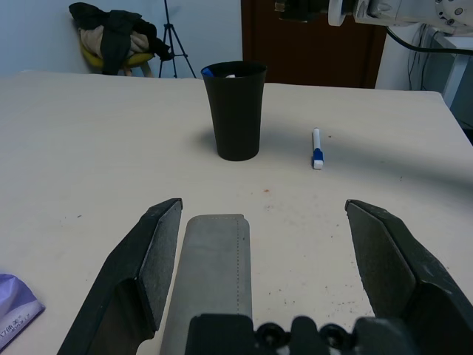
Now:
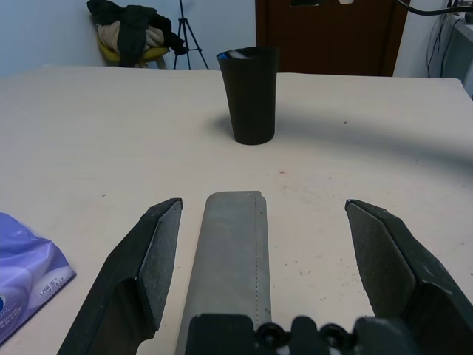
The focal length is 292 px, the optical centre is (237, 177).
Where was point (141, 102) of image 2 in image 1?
[123, 113]
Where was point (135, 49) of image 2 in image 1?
[119, 54]
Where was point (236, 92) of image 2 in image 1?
[219, 107]
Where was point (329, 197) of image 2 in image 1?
[314, 217]
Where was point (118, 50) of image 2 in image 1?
[101, 56]
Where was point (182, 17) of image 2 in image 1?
[168, 22]
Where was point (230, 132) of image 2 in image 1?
[214, 148]
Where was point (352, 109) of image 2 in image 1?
[336, 123]
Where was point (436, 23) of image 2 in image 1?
[416, 34]
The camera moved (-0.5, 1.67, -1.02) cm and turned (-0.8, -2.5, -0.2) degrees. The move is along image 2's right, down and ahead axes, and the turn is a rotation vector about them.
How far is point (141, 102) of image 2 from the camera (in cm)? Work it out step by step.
In image 1: (123, 113)
Lens distortion: small
With the camera's turn undone = (123, 113) rotated by (0.8, 2.5, 0.2) degrees = (137, 109)
Parallax in y = 109 − 102 = 7 px, too small to triangulate
Depth ≈ 58.9 cm
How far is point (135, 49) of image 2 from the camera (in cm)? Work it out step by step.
In image 1: (119, 54)
Lens distortion: small
With the camera's turn undone = (119, 54) rotated by (0.8, 2.5, 0.2) degrees = (133, 51)
Parallax in x = 133 − 135 = -2 px, too small to triangulate
Depth ≈ 141.9 cm
